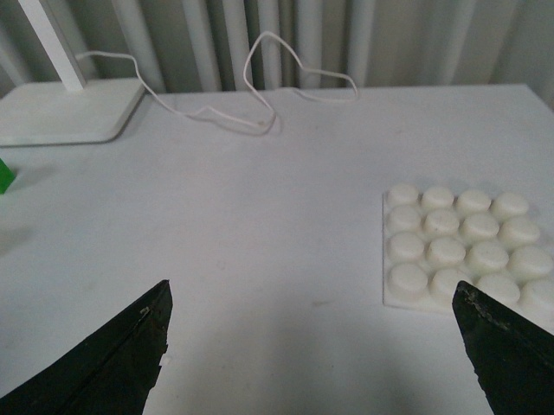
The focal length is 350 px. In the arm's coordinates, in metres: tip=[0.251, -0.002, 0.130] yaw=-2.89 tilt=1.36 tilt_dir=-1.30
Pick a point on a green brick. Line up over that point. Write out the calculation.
Green brick: at (6, 176)
Where the gripper would land: below the picture
Gap right in the picture ≈ -0.329 m
Gap up in the picture ≈ 0.253 m
Picture right, in the arm's axes = (cos(yaw), sin(yaw)) = (cos(-2.89), sin(-2.89)) = (-0.969, -0.249)
Picture up, in the arm's axes = (-sin(yaw), cos(yaw)) = (0.249, -0.969)
Move = gap right × picture right + gap up × picture up = -0.329 × (-0.969, -0.249) + 0.253 × (0.249, -0.969) = (0.382, -0.163) m
Goal = tip + move = (0.251, -0.002) + (0.382, -0.163) = (0.633, -0.165) m
Length of the move = √(0.382² + (-0.163)²) = 0.415 m
Lined up already (within 0.02 m)? 0.415 ≥ 0.02, so no
